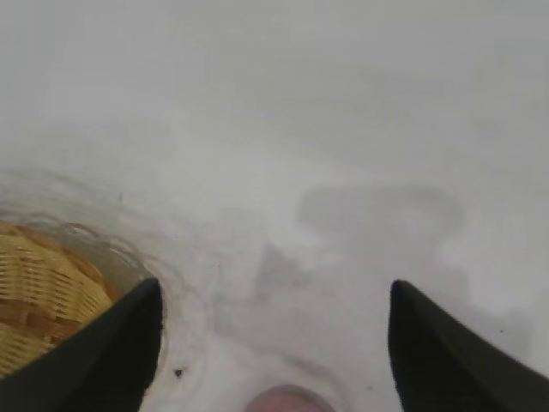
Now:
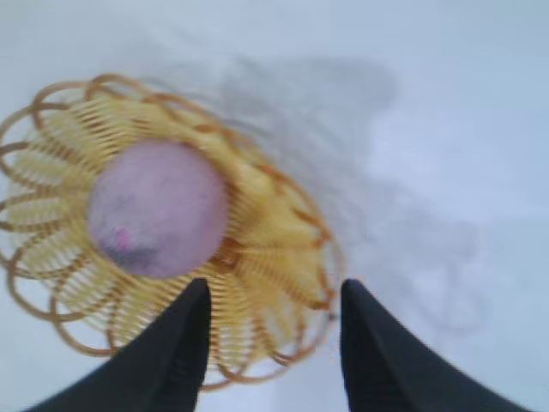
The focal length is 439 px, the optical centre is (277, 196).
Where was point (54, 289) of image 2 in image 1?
out of view
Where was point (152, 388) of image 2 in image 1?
on the gripper
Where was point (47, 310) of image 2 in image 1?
out of view
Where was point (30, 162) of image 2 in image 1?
out of view
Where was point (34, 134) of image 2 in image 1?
out of view
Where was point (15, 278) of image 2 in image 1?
out of view
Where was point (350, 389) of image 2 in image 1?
on the gripper
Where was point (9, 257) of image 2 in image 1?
out of view
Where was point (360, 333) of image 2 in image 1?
on the gripper
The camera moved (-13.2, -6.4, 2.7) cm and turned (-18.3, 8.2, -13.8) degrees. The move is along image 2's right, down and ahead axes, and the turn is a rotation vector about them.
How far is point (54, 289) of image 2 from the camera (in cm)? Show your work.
Match in image 1: out of view, so can't triangulate
Depth ≈ 22.4 cm
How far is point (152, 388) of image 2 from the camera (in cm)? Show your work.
Match in image 1: it moves with the camera, so can't triangulate
Depth ≈ 7.1 cm
